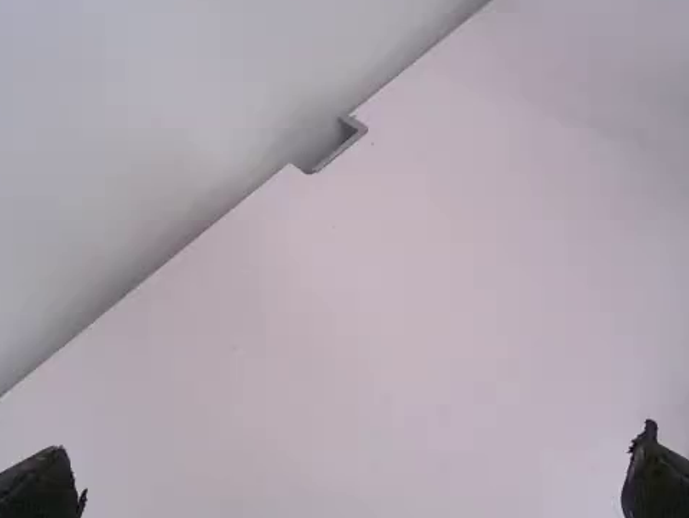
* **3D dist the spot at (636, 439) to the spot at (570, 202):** 6.3 inches
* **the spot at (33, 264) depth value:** 16.2 inches
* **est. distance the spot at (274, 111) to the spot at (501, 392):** 11.5 inches
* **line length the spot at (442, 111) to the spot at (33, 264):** 13.2 inches
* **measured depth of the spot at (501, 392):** 12.3 inches
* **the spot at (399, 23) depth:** 19.8 inches
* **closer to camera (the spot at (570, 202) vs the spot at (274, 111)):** the spot at (570, 202)
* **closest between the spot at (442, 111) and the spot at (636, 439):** the spot at (636, 439)
